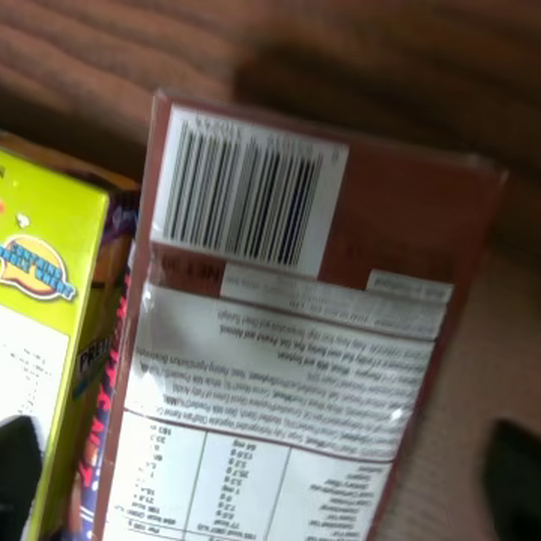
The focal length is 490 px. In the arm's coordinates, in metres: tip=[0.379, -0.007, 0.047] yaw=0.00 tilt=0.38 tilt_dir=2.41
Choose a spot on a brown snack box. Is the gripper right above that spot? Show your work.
Brown snack box: at (311, 230)
Where the gripper would land: (276, 404)
Error right in the picture: about 0.007 m
Error up in the picture: about 0.040 m
Picture right, in the arm's axes = (cos(yaw), sin(yaw)) = (cos(0.00), sin(0.00)) = (1.000, 0.000)
Picture up, in the arm's axes = (-sin(yaw), cos(yaw)) = (0.000, 1.000)
Move = error right * picture right + error up * picture up = 0.007 * (1.000, 0.000) + 0.040 * (0.000, 1.000) = (0.007, 0.040) m
New position = tip + move = (0.379, -0.007) + (0.007, 0.040) = (0.386, 0.033) m
Distance to move = sqrt(0.007^2 + 0.040^2) = 0.041 m
Lined up (within 0.02 m)? 0.041 >= 0.02, so no
